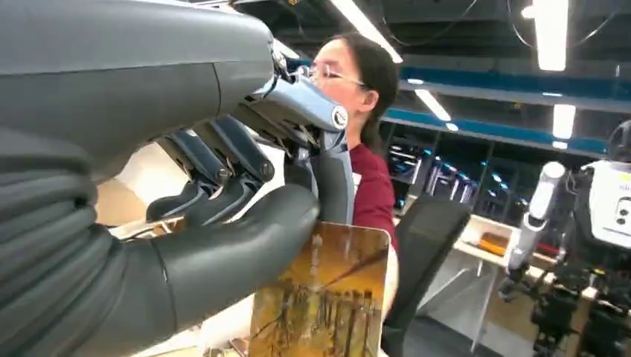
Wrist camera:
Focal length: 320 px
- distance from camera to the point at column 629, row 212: 1.39 m
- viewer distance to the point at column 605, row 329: 1.46 m
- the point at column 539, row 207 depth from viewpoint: 1.64 m
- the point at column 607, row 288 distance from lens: 1.47 m
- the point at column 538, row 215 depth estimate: 1.64 m
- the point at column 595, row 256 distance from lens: 1.52 m
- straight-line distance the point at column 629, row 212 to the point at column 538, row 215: 0.34 m
